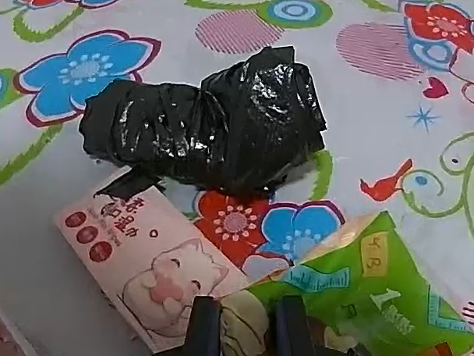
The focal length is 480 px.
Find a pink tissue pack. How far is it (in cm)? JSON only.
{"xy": [145, 265], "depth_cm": 15.9}
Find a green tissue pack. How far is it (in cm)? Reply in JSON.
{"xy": [371, 320], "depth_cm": 13.2}
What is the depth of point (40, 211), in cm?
19.1
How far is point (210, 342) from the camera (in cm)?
10.0
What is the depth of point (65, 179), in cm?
20.2
